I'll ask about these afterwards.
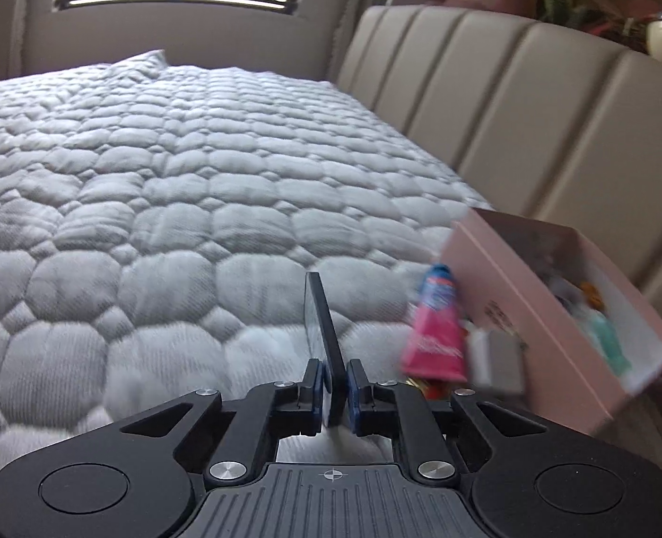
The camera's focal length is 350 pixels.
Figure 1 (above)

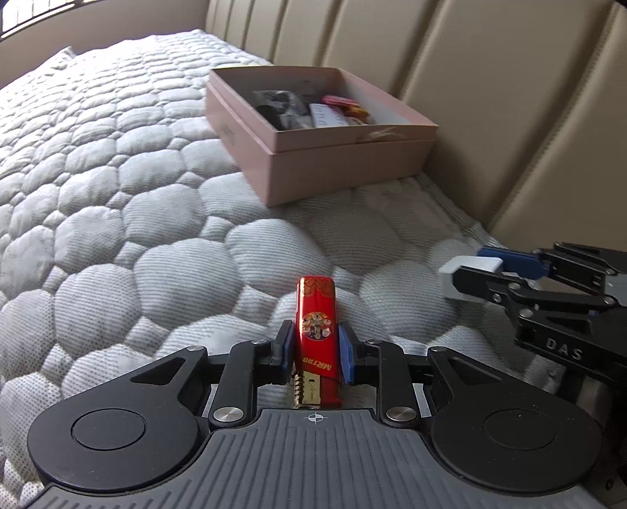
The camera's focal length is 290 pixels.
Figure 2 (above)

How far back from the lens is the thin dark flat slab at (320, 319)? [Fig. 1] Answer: 159 mm
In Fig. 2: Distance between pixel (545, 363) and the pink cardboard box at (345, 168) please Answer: 265 mm
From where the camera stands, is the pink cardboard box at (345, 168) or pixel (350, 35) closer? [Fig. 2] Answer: The pink cardboard box at (345, 168)
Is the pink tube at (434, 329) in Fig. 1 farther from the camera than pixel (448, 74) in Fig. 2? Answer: No
